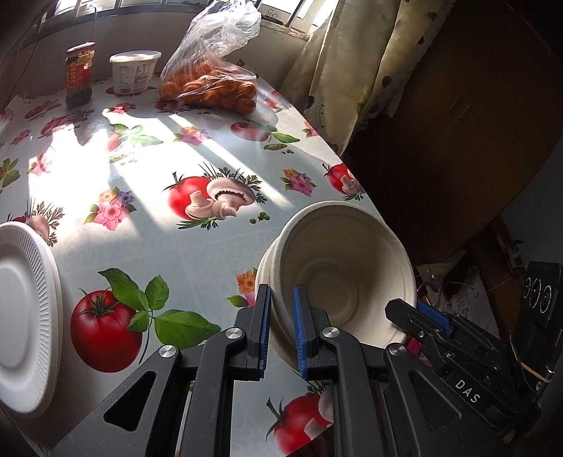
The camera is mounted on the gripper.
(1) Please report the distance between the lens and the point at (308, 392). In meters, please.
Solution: About 0.150 m.
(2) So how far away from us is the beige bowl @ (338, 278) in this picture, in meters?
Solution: I'd say 0.195 m.
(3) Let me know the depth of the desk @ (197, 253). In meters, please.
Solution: Depth: 0.188 m.
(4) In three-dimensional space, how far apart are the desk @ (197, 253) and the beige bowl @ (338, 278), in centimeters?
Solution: Looks like 13.2 cm.
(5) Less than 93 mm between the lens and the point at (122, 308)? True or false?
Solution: False
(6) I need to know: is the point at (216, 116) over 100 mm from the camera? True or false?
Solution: True
